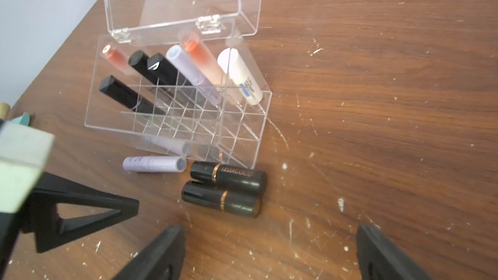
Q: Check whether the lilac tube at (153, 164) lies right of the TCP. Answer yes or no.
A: No.
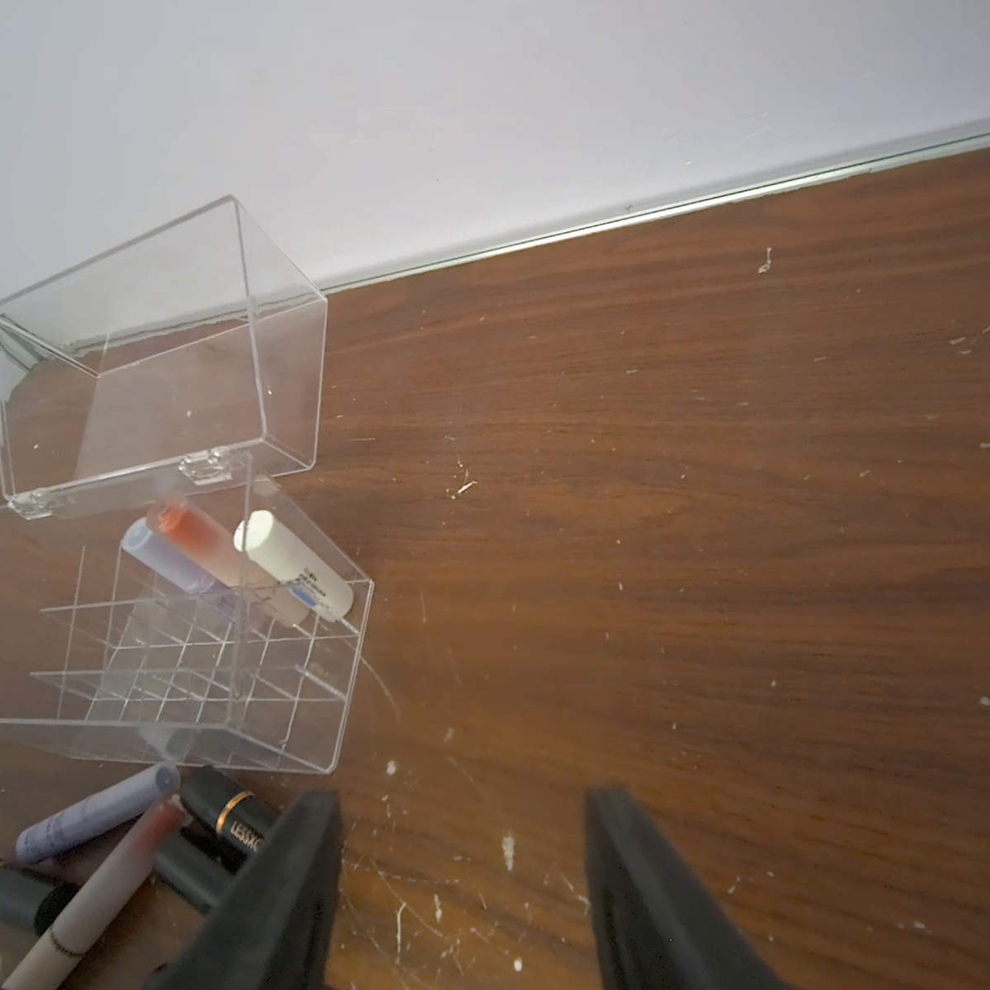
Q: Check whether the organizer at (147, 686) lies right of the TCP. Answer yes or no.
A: No.
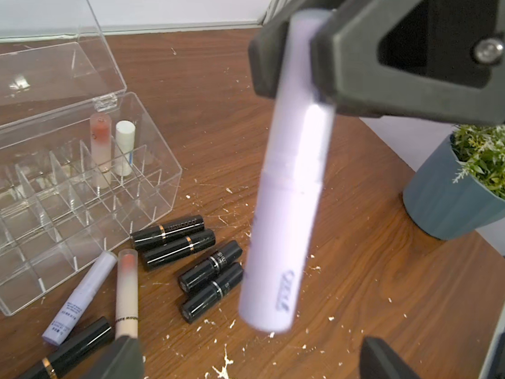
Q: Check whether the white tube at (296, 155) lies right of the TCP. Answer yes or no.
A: Yes.
